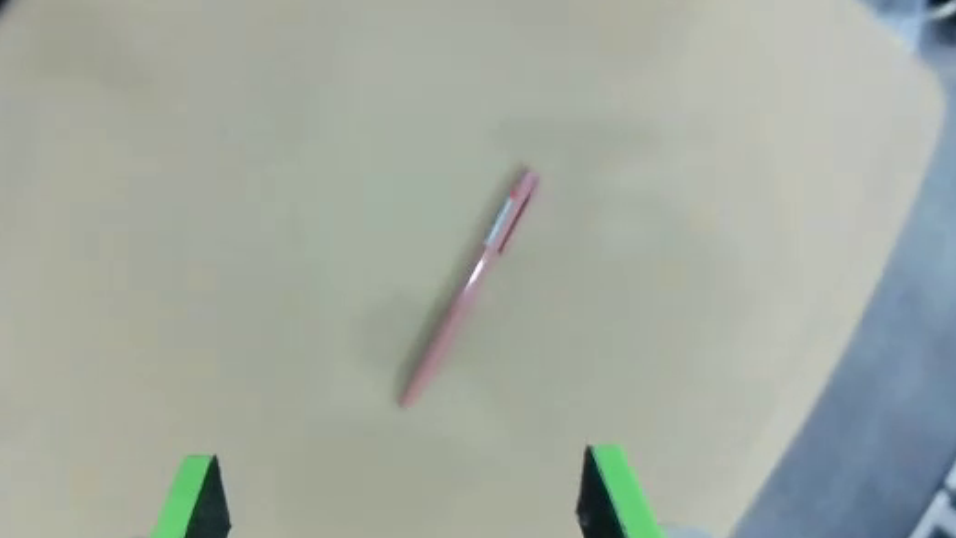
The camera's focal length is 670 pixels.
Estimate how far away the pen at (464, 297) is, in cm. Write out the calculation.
True size ≈ 13.7 cm
Endpoints: (406, 406), (532, 173)
Size in pixels = √((532 - 406)² + (406 - 173)²) = 265 px
Distance = focal length × true size / size in pixels = 670 × 13.7 / 265 = 34.6 cm
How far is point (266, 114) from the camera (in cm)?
32.3
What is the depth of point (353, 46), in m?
0.317
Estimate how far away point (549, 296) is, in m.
0.343
